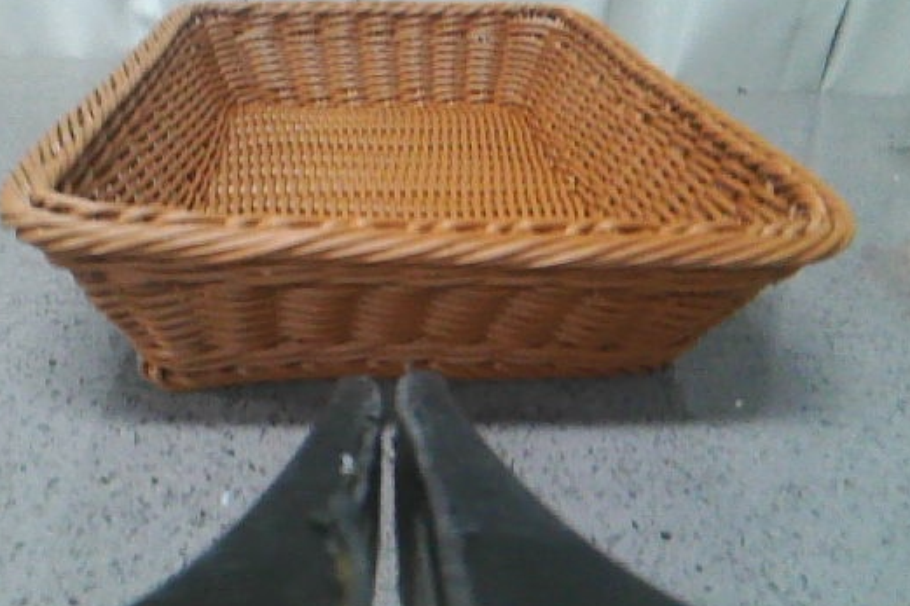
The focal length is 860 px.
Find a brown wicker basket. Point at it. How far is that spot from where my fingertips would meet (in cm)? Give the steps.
Where the fingertips would meet: pixel (383, 477), depth ≈ 11.6 cm
Brown wicker basket: pixel (303, 189), depth ≈ 39.7 cm
Forward = object depth − fingertip depth = 39.7 − 11.6 = 28.1 cm
Right of the fingertips ≈ -3.8 cm
Down from the fingertips ≈ -5.3 cm
Straight-line distance = √(forward² + right² + down²) = √(28.1² + (-3.8)² + (-5.3)²) = 28.8 cm
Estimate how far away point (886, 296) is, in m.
0.35
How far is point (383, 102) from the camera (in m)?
0.52
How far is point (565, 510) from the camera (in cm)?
22.8
